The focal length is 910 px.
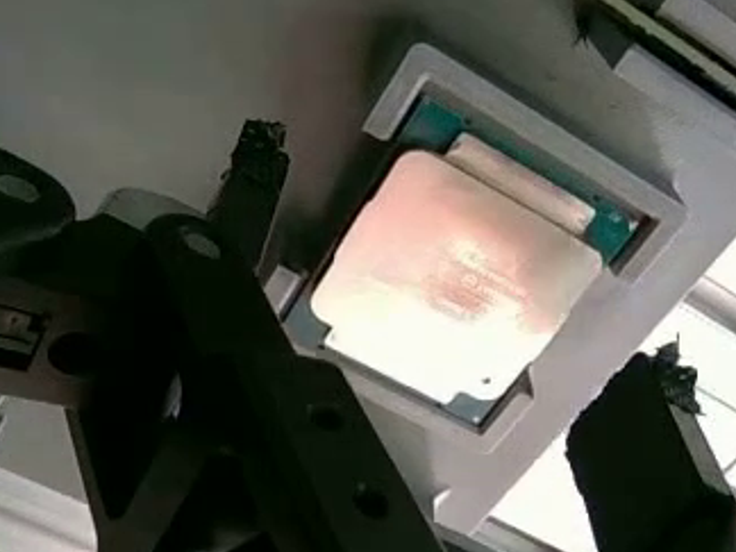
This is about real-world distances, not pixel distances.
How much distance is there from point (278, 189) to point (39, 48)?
0.060 metres

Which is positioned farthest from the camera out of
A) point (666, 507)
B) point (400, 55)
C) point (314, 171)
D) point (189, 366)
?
point (314, 171)

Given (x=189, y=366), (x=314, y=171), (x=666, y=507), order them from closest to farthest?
1. (x=189, y=366)
2. (x=666, y=507)
3. (x=314, y=171)

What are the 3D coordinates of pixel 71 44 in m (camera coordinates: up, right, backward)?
(0.040, -0.052, -0.161)

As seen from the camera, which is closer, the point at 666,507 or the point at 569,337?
the point at 666,507

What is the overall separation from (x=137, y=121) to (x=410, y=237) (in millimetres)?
54

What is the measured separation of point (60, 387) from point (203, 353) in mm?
21

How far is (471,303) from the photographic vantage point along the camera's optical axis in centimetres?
16.5

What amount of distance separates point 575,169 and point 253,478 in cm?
9.4

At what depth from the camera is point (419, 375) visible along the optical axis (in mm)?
175

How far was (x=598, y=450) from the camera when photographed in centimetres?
14.1

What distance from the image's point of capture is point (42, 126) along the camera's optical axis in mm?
169

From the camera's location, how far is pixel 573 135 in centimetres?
15.3

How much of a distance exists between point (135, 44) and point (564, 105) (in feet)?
0.250

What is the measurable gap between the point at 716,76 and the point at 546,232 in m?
0.039

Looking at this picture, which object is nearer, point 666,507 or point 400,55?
point 666,507

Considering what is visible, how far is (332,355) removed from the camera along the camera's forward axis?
175 mm

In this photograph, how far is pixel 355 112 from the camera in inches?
6.49

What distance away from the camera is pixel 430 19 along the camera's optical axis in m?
0.157

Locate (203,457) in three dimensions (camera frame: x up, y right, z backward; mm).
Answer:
(-19, -17, -91)

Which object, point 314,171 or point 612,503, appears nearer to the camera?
point 612,503

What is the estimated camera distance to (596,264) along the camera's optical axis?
0.161 metres

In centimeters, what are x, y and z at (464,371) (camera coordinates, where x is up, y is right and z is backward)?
(-1.9, 1.9, -17.3)
